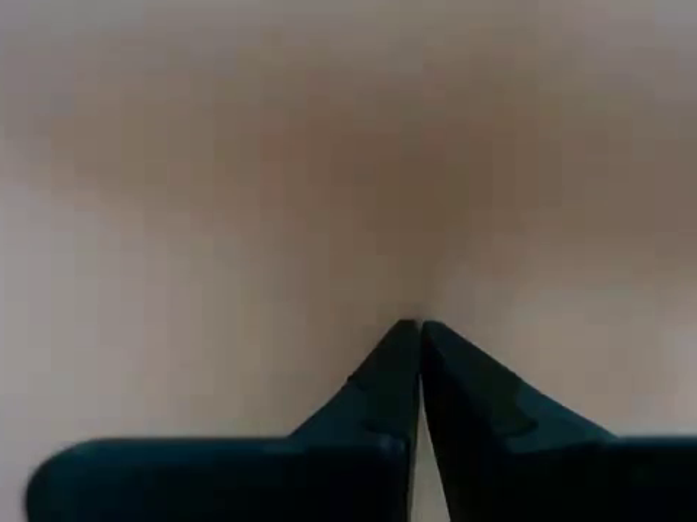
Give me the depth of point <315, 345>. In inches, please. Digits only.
3.7
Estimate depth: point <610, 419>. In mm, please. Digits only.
98
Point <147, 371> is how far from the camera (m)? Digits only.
0.087
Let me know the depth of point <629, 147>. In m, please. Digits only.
0.107
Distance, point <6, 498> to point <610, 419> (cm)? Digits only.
11.9
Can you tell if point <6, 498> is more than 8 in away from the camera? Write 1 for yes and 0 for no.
0
